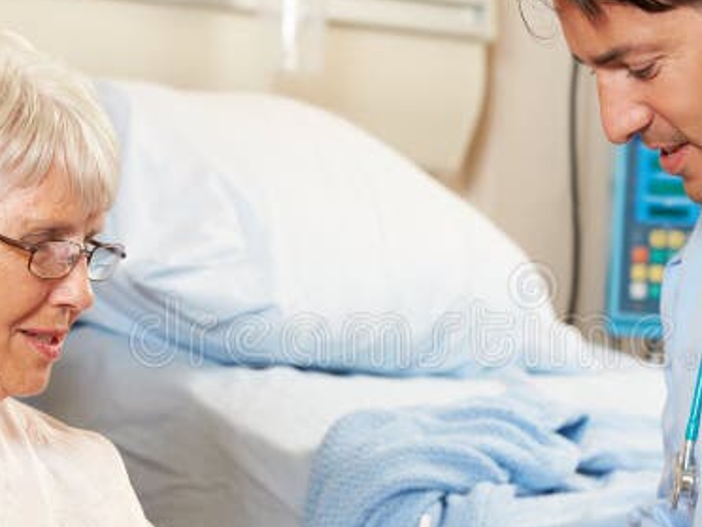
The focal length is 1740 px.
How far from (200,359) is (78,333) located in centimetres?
22

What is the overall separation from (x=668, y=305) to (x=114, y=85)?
131 centimetres

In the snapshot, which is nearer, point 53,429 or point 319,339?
point 53,429

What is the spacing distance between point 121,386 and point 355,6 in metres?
1.07

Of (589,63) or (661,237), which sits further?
(661,237)

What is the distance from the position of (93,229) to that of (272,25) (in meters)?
1.74

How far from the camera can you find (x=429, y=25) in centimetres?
341

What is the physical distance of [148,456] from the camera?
2464 millimetres

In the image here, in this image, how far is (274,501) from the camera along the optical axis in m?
2.28

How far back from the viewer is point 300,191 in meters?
2.71

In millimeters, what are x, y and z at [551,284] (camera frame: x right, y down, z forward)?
(417, 43, 3603)

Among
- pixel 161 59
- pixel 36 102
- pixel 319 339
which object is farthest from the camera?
pixel 161 59

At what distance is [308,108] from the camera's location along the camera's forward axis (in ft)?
9.66

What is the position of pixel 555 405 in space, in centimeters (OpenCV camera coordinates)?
(28, 20, 239)

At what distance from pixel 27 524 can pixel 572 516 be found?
81 centimetres

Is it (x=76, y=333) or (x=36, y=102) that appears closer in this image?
(x=36, y=102)

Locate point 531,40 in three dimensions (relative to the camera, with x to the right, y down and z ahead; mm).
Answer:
(364, -450, 3521)

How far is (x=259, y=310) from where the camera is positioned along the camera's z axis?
2.55m

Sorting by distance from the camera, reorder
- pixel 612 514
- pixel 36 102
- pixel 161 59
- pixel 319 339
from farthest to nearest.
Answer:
pixel 161 59 → pixel 319 339 → pixel 612 514 → pixel 36 102

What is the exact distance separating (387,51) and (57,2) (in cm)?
70

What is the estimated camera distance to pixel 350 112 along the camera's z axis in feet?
10.9

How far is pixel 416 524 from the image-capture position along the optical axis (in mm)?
2071

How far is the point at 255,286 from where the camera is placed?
2579 mm
